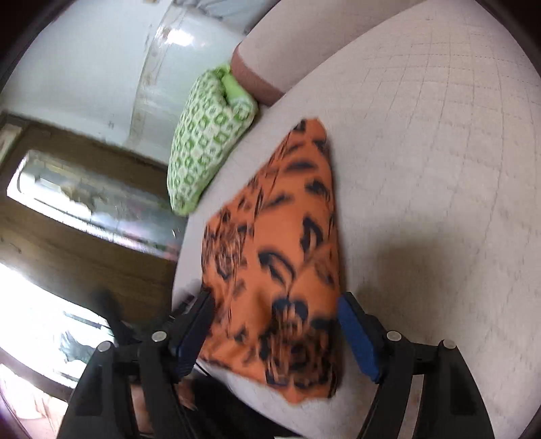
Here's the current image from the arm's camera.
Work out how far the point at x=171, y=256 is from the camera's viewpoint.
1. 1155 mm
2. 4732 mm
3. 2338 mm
1. 1155 mm
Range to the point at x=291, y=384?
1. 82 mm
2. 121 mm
2. 121 mm
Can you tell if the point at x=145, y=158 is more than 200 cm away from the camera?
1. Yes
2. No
2. No
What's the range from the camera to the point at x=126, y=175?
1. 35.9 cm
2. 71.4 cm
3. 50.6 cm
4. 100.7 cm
4. 100.7 cm
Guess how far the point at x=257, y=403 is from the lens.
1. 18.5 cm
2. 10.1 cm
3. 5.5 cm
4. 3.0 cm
1. 18.5 cm
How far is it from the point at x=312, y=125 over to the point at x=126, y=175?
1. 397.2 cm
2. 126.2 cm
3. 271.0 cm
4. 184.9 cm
2. 126.2 cm
